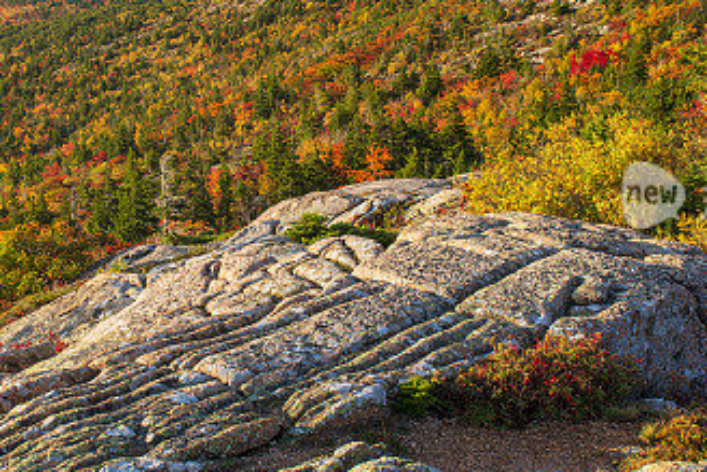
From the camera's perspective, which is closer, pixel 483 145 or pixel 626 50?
pixel 483 145

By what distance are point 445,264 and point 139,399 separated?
8.70 meters

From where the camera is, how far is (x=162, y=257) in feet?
109

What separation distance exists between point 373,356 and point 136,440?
528 centimetres

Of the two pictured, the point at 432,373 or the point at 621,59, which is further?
the point at 621,59

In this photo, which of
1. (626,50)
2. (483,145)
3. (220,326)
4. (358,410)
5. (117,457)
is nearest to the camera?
(117,457)

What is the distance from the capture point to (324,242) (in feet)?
75.3

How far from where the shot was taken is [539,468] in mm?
13119

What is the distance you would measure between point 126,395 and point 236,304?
18.3 feet

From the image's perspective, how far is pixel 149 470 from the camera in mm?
11179

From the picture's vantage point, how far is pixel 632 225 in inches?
1205

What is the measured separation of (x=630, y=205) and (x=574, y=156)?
2.83 meters

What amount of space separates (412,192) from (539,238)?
19.0m

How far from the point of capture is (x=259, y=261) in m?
22.4

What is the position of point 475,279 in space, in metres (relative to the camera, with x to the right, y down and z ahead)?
(2.76, 1.00, 18.23)

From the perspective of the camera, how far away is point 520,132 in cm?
5698

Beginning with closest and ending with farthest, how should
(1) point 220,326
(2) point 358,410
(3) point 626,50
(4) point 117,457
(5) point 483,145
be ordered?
(4) point 117,457 → (2) point 358,410 → (1) point 220,326 → (5) point 483,145 → (3) point 626,50

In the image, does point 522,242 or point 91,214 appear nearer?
point 522,242

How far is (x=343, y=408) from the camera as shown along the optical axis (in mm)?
13532

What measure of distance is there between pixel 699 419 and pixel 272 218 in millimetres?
26019

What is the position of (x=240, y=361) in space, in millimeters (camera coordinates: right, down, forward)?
(-2382, 2523, 14668)

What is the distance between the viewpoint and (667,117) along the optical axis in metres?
59.7

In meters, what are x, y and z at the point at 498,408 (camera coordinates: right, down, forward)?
(2.65, 3.29, 14.83)
